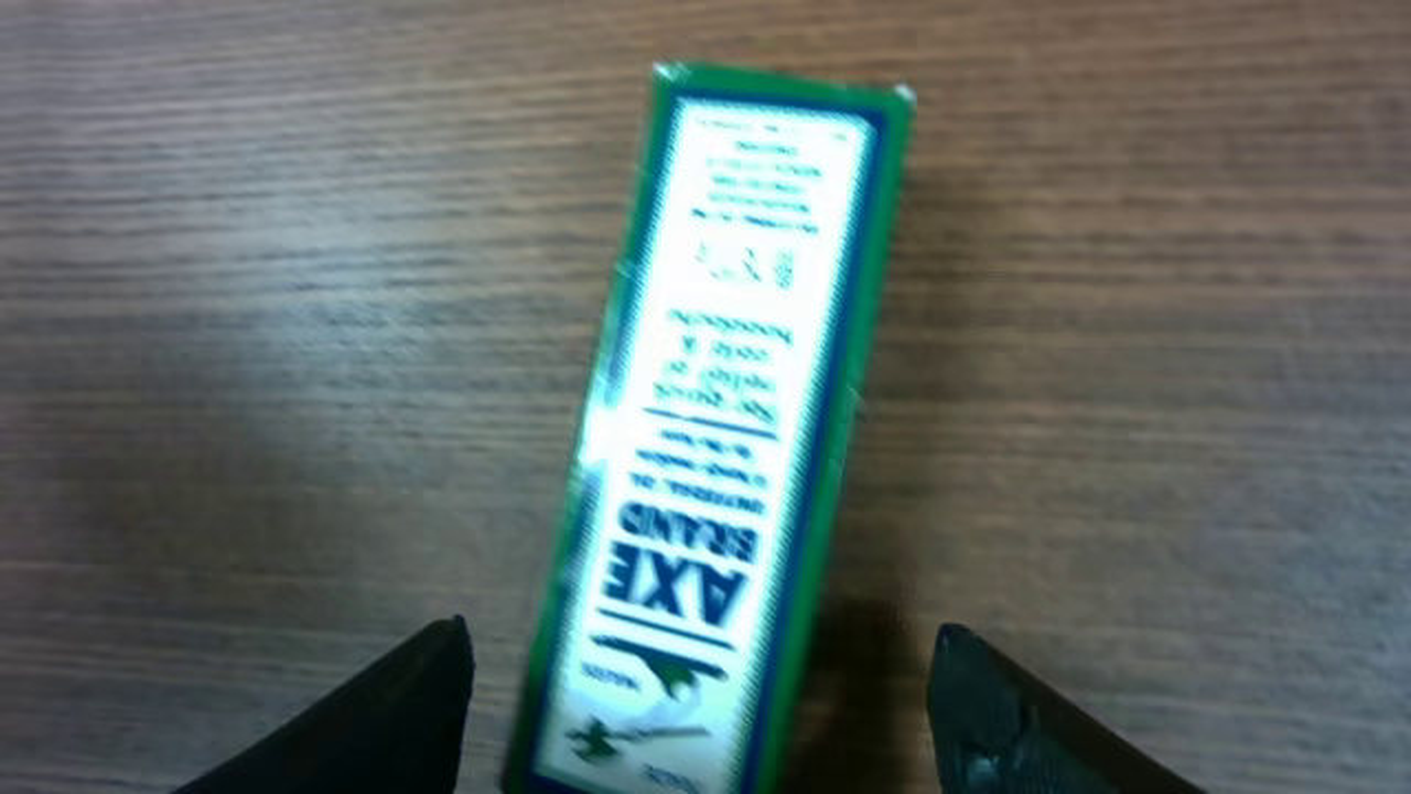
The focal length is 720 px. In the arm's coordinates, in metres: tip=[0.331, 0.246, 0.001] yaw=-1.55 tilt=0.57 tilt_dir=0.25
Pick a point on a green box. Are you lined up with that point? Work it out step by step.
Green box: pixel (669, 651)
Going straight down, the gripper lands at: (697, 657)
Error right in the picture ≈ -0.001 m
Error up in the picture ≈ 0.004 m
Picture right, in the arm's axes = (cos(yaw), sin(yaw)) = (cos(-1.55), sin(-1.55)) = (0.021, -1.000)
Picture up, in the arm's axes = (-sin(yaw), cos(yaw)) = (1.000, 0.021)
Move = error right * picture right + error up * picture up = -0.001 * (0.021, -1.000) + 0.004 * (1.000, 0.021) = (0.004, 0.001) m
Goal = tip + move = (0.331, 0.246) + (0.004, 0.001) = (0.335, 0.247) m
Length of the move = sqrt(0.004^2 + 0.001^2) = 0.004 m
Lined up (within 0.02 m)? 0.004 < 0.02, so yes
